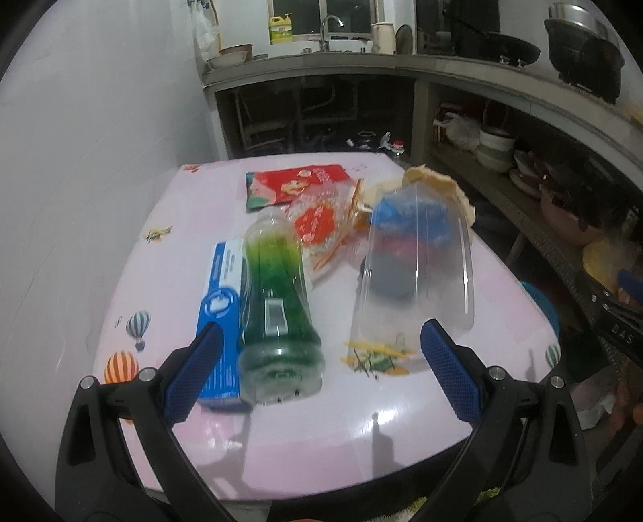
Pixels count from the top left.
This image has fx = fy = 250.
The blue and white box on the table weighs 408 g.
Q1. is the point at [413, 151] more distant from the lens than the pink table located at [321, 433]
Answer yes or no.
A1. yes

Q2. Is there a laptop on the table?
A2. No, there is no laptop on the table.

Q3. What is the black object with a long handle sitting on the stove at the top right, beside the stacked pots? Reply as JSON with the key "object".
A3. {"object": "frying pan"}

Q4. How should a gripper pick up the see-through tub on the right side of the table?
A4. Grip it gently by its sides, since thin plastic can flex or crack if squeezed hard.

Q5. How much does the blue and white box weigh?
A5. The blue and white box weighs 408 g.

